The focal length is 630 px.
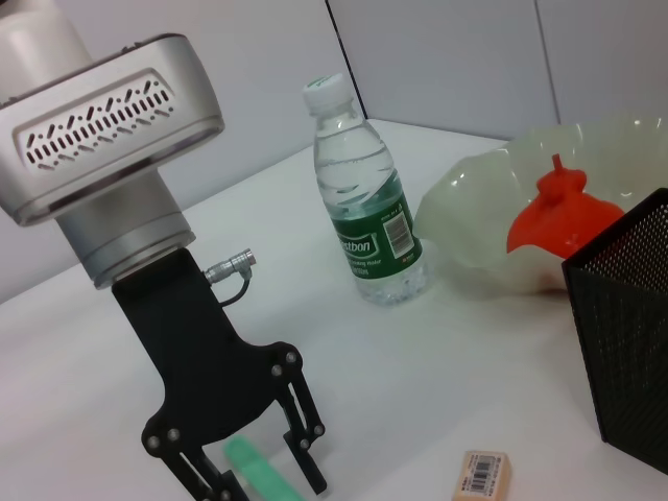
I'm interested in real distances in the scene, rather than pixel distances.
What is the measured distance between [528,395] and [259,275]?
32.7 cm

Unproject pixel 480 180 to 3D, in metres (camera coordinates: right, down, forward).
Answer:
(0.119, -0.062, 0.541)

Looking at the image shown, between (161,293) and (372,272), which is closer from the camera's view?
(161,293)

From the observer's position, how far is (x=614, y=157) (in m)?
0.51

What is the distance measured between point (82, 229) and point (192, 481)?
12.8 centimetres

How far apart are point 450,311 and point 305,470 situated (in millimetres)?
172

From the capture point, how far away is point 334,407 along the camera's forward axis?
414mm

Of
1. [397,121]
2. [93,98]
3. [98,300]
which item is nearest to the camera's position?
[93,98]

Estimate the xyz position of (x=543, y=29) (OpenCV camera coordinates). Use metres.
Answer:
(0.183, -0.202, 0.578)

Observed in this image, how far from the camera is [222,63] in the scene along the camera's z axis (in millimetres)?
859

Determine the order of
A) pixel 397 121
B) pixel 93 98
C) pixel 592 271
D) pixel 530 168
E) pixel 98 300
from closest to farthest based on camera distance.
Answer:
pixel 93 98
pixel 592 271
pixel 530 168
pixel 98 300
pixel 397 121

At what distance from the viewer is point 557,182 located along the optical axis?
0.42m

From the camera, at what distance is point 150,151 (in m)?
0.25

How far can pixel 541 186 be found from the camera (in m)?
0.44

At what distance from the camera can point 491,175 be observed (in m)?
0.54

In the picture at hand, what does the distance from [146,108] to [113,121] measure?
1.3cm

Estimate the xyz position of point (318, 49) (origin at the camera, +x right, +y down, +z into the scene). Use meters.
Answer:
(-0.032, -0.289, 0.905)

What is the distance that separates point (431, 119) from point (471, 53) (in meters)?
0.14

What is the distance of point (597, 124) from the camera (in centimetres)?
52.4

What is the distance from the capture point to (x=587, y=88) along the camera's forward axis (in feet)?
1.87

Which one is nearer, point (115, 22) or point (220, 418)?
point (220, 418)

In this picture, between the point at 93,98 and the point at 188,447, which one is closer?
the point at 93,98

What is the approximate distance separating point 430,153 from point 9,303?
55.5 centimetres
